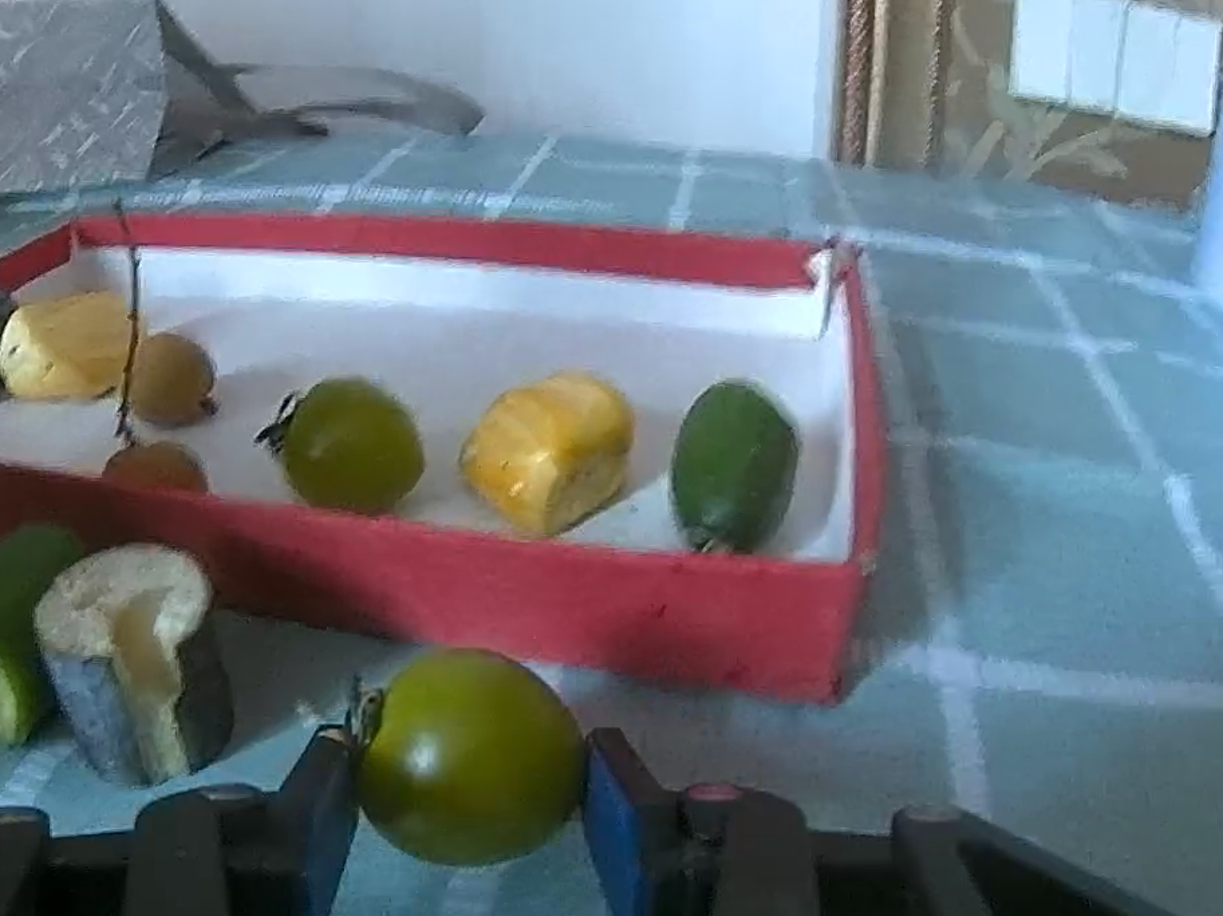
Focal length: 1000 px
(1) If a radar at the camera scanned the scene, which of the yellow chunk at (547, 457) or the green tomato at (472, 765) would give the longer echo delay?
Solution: the yellow chunk
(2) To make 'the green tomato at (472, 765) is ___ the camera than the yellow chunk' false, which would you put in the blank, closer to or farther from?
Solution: farther from
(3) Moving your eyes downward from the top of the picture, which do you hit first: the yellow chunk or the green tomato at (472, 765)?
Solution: the yellow chunk
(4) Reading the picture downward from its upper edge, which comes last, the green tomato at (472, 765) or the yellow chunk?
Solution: the green tomato
